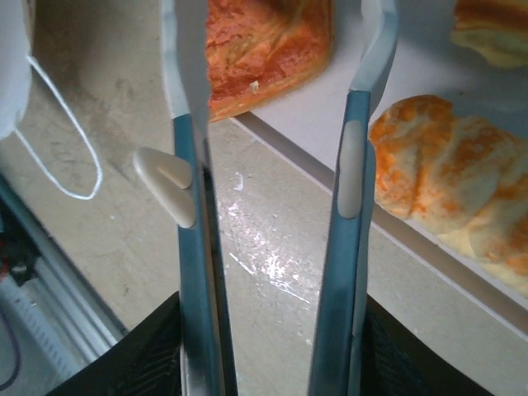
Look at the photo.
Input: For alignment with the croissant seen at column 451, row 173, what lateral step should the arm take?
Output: 80 mm to the right to line up with the croissant seen at column 451, row 173.
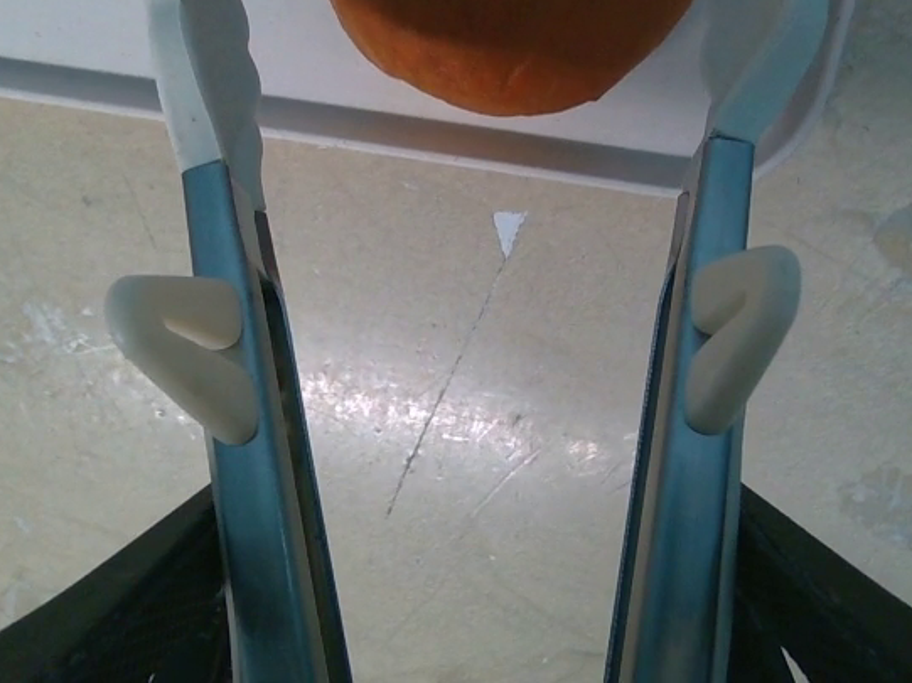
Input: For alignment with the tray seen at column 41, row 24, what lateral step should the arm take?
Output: 131 mm to the left to line up with the tray seen at column 41, row 24.
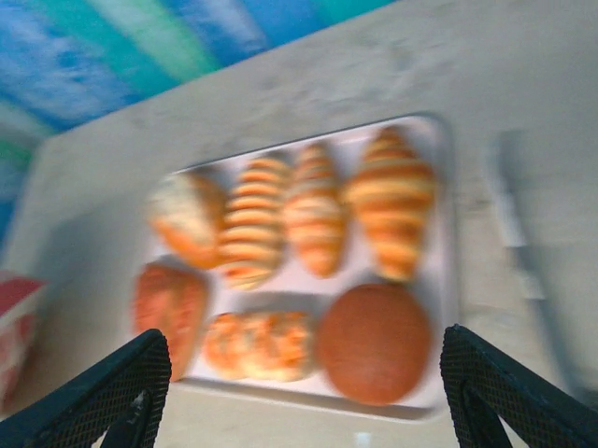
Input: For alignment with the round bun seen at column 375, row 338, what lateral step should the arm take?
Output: 51 mm to the right to line up with the round bun seen at column 375, row 338.
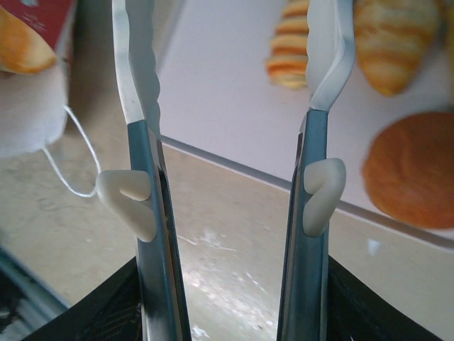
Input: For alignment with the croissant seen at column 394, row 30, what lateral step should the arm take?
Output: 133 mm to the right to line up with the croissant seen at column 394, row 30.
